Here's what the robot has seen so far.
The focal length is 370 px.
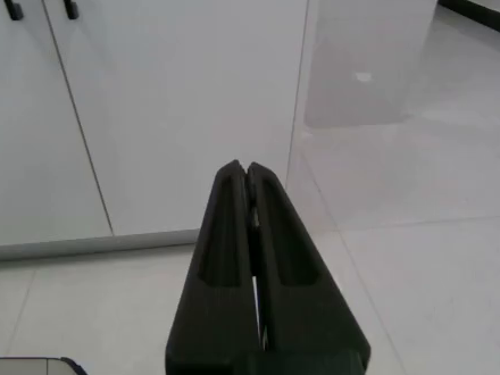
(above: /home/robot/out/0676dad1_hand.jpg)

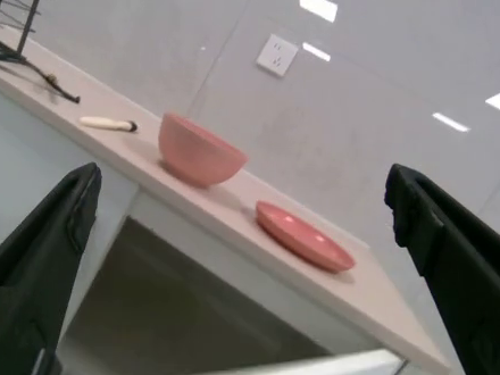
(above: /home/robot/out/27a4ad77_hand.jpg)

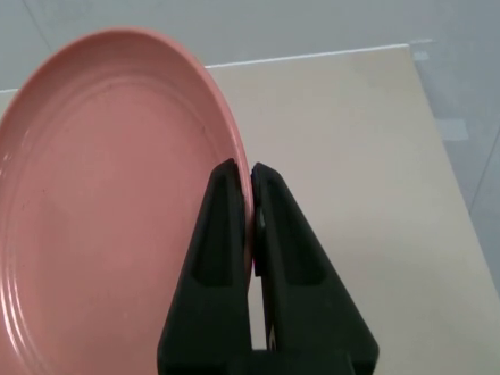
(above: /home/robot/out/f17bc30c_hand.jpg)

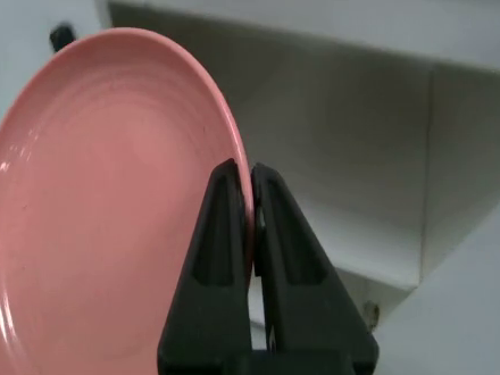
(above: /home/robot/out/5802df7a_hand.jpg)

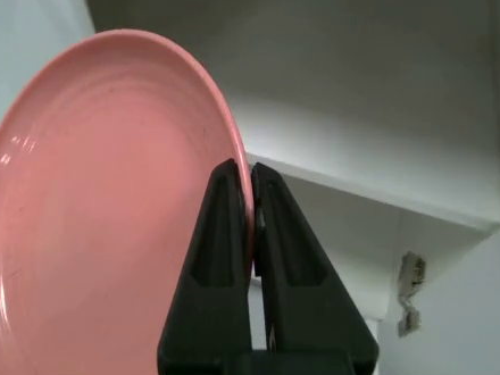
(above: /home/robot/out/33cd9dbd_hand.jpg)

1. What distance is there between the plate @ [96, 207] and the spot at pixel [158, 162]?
40 millimetres.
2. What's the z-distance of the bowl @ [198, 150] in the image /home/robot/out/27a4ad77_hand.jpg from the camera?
493 millimetres.
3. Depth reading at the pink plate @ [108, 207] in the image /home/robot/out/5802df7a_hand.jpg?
162 millimetres.
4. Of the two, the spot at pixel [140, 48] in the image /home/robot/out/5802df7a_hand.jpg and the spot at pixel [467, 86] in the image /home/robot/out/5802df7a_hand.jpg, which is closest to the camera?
The spot at pixel [140, 48] in the image /home/robot/out/5802df7a_hand.jpg.
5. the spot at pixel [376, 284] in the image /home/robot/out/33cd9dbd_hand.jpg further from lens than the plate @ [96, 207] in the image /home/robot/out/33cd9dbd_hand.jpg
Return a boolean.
True
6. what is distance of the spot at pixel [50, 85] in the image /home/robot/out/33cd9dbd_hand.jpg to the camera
163 millimetres.
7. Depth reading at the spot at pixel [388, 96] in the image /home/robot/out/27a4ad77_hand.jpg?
978 millimetres.
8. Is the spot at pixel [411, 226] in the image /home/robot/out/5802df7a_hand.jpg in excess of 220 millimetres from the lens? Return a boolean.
True
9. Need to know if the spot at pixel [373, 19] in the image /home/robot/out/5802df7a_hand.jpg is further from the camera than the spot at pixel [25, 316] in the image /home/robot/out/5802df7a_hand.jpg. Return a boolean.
True
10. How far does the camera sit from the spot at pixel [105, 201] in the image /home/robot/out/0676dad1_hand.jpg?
741 millimetres.
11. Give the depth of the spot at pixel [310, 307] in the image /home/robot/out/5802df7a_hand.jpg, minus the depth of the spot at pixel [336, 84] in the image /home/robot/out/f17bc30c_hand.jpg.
-448 millimetres.
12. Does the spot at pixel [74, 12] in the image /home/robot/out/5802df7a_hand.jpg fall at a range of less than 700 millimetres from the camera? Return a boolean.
True
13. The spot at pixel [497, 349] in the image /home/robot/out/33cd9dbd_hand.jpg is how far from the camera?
297 millimetres.
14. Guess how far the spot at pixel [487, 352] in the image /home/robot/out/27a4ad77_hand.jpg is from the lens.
81 millimetres.
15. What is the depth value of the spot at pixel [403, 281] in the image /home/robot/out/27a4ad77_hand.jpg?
998 millimetres.
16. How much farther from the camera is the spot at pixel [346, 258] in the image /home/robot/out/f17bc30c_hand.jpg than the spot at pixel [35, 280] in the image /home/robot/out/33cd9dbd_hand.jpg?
157 millimetres.
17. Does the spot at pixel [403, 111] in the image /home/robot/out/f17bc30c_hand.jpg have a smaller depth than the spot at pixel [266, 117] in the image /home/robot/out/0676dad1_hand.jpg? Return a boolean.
True
